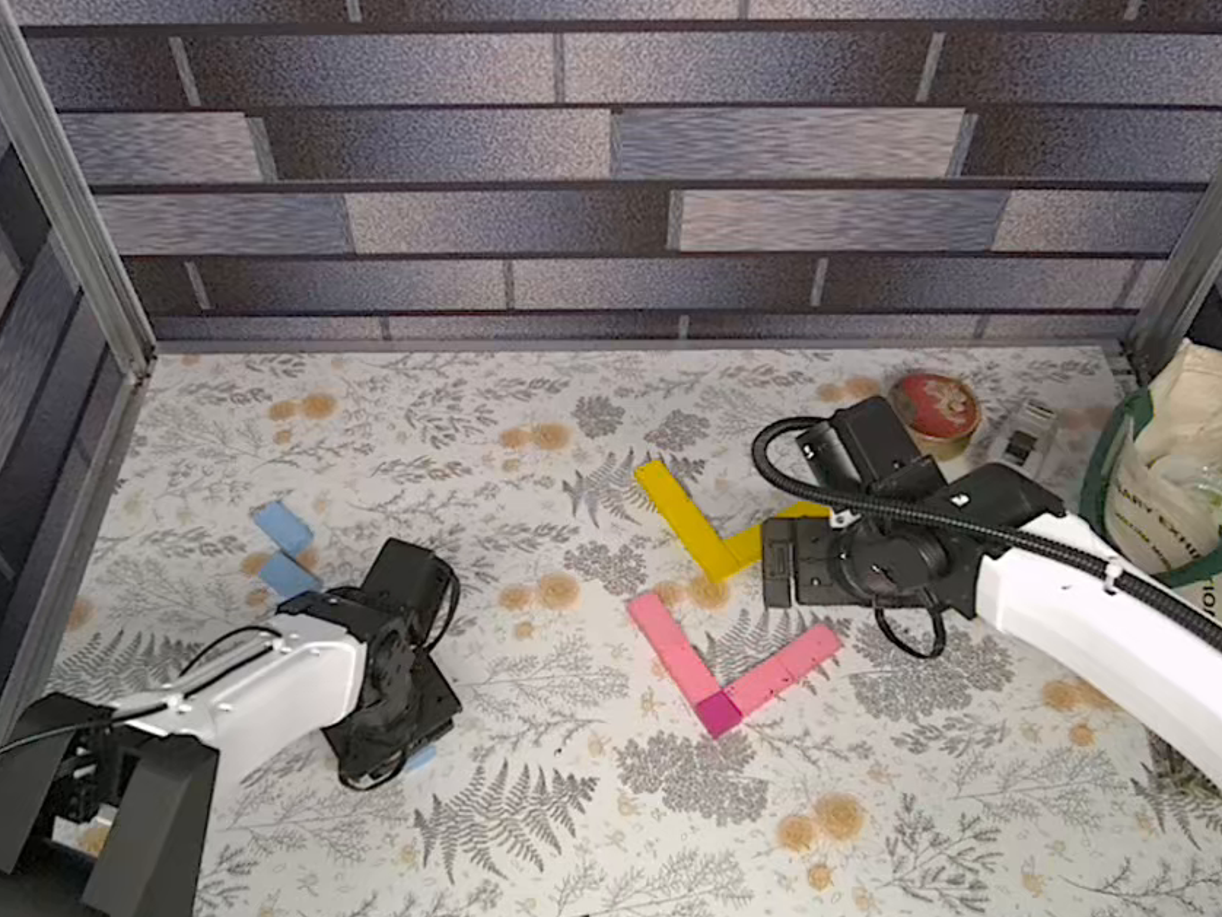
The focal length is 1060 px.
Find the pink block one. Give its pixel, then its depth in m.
(804, 655), 0.980 m
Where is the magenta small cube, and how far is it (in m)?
(719, 712), 0.942 m
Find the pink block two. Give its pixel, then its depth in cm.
(761, 684), 96.1 cm
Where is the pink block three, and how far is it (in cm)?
(687, 664), 97.1 cm
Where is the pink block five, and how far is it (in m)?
(659, 627), 1.004 m
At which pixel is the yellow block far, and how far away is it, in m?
(667, 493), 1.097 m
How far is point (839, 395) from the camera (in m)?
1.196
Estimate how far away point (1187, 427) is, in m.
1.005
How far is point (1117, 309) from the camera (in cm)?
124.8
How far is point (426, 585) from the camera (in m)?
0.790
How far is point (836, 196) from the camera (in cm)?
112.6
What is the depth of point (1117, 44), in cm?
99.5
